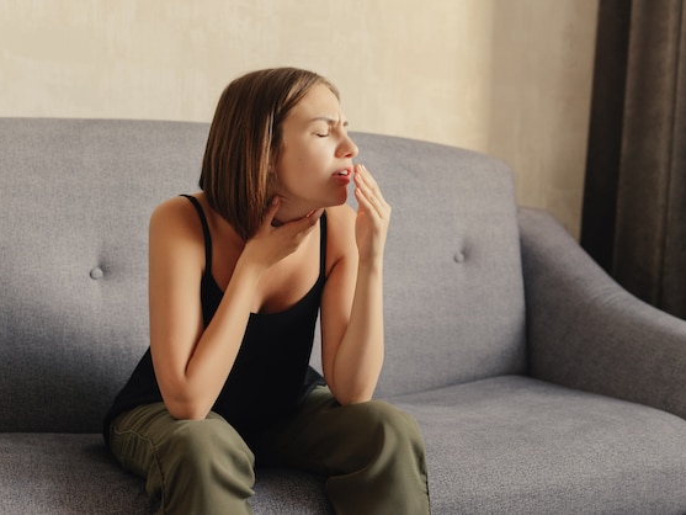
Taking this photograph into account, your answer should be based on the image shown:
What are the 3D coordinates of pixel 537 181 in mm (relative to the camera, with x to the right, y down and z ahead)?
(584, -227, 2792)

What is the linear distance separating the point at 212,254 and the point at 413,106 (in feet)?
4.09

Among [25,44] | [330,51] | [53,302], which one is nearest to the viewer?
[53,302]

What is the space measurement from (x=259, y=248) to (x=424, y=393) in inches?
31.9

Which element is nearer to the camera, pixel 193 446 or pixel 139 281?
pixel 193 446

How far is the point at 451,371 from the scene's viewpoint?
2112 millimetres

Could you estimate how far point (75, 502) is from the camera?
1273mm

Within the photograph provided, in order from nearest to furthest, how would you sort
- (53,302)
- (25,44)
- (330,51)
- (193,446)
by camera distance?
1. (193,446)
2. (53,302)
3. (25,44)
4. (330,51)

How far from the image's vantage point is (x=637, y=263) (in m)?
2.66

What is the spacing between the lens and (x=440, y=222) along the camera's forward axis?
84.3 inches

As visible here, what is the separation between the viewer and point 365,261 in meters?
1.41

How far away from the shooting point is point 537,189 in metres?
2.80

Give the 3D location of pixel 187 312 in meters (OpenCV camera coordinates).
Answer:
(-0.22, 0.08, 1.32)

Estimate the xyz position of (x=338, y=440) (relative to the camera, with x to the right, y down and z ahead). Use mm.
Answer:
(-7, 269, 1368)

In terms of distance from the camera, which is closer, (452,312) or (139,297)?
(139,297)

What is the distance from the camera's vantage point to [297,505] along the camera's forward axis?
1313 mm

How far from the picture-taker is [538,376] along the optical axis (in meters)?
2.23

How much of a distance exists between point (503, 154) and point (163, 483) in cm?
177

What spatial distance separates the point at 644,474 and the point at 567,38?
60.7 inches

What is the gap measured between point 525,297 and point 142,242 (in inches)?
39.0

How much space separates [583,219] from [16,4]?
174 cm

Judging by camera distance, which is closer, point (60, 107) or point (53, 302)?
point (53, 302)

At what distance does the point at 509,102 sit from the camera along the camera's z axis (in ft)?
8.86
